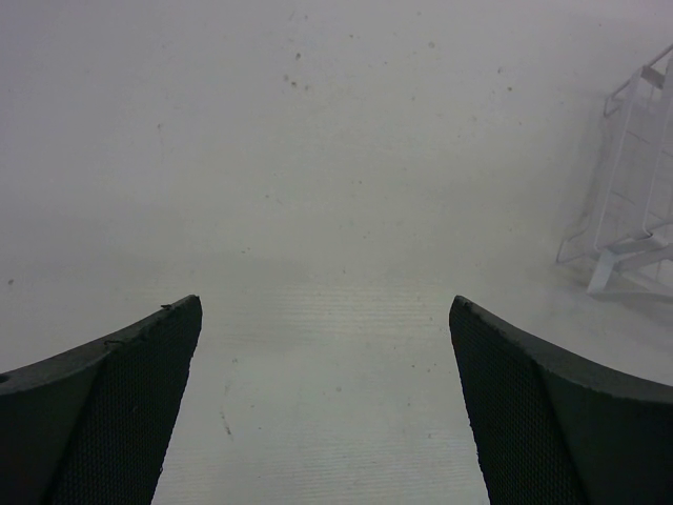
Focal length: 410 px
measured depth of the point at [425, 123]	45.4 cm
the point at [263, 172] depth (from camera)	40.0 cm
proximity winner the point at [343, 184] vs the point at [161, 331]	the point at [161, 331]
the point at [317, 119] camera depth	42.8 cm
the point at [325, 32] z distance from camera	45.9 cm
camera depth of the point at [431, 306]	39.9 cm
